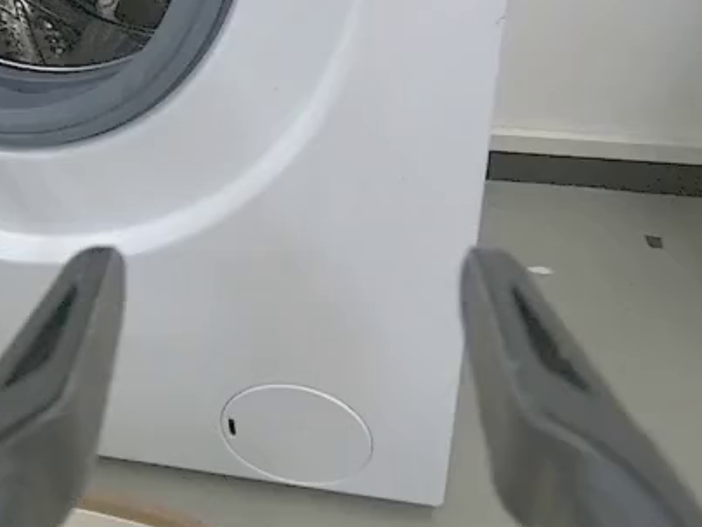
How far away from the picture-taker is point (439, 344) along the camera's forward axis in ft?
1.837

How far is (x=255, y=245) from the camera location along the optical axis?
1.734 ft

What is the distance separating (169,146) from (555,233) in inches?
23.43

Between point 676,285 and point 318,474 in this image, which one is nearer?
point 318,474

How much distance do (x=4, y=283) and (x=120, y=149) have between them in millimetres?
143

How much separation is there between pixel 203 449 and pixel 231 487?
2.34 inches

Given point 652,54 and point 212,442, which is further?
point 652,54

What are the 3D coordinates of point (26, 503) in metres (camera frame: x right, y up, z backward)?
(-0.031, -0.023, -0.080)

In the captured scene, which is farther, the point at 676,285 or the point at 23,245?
the point at 676,285

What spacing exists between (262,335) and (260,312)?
2.2cm

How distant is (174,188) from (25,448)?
18.14 inches

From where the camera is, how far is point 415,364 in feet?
1.888

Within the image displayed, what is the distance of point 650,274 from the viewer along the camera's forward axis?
938mm

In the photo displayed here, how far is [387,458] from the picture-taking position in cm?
64.2

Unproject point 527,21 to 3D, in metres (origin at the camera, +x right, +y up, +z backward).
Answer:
(0.191, 0.265, -0.938)

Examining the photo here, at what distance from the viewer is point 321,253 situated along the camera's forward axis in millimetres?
525

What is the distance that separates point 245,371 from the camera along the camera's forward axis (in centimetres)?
60.4

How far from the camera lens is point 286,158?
489 millimetres

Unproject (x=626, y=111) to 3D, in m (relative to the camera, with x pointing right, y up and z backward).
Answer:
(0.312, 0.174, -0.993)

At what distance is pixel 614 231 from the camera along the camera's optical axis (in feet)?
3.279

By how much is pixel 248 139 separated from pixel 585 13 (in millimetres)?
563
